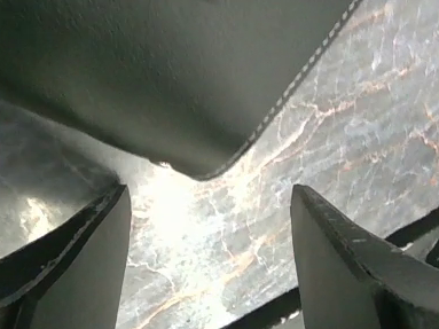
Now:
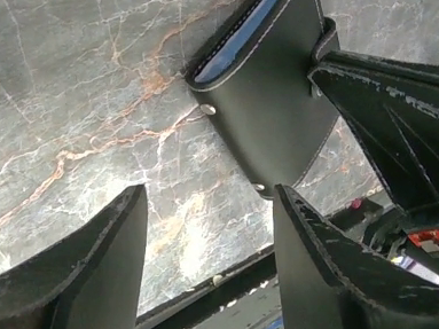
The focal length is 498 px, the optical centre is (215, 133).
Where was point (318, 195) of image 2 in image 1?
[400, 209]
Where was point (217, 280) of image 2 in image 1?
[282, 296]
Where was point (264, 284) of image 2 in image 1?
hidden
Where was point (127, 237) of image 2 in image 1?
on the gripper
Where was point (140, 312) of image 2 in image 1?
out of view
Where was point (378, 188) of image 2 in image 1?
out of view
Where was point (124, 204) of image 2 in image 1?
on the gripper
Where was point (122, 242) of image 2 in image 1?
on the gripper
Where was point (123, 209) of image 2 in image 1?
on the gripper
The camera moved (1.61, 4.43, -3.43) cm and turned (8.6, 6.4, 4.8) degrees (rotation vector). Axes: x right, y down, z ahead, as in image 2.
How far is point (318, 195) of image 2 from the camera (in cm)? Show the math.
Same point in image 1: (400, 209)
Lens distortion: small
Without the rotation = (400, 209) rotated by (-8.6, -6.4, -4.8) degrees = (352, 270)
Shift in y = 270 - 195 = 75 px
Pixels from centre = 270 - 133 = 137 px
Depth = (focal length × move down - pixels from centre × move ahead) / shift = (498 × 4.43 - 137 × (-3.43)) / 75 = (2206.14 - (-469.91)) / 75 = 2676.05 / 75 = 35.7 cm
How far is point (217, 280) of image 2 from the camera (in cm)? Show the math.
Same point in image 1: (282, 296)
Lens distortion: small
Without the rotation = (282, 296) rotated by (-8.6, -6.4, -4.8) degrees = (246, 377)
Shift in y = 377 - 280 = 97 px
Pixels from centre = 377 - 133 = 244 px
Depth = (focal length × move down - pixels from centre × move ahead) / shift = (498 × 4.43 - 244 × (-3.43)) / 97 = (2206.14 - (-836.92)) / 97 = 3043.06 / 97 = 31.4 cm
